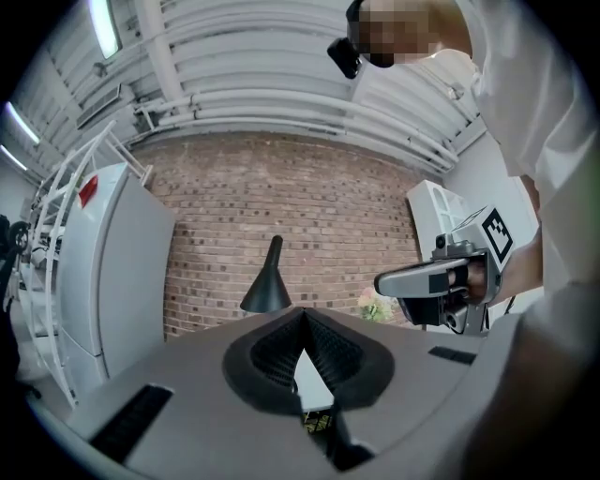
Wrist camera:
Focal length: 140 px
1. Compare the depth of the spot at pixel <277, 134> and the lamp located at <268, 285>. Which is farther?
spot at pixel <277, 134>
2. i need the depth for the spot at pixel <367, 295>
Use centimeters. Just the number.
44.8
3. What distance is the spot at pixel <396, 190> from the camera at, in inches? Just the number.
53.5
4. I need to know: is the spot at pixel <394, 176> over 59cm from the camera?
Yes
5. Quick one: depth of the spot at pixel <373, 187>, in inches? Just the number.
51.1
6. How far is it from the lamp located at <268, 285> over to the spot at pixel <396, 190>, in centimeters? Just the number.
164.4
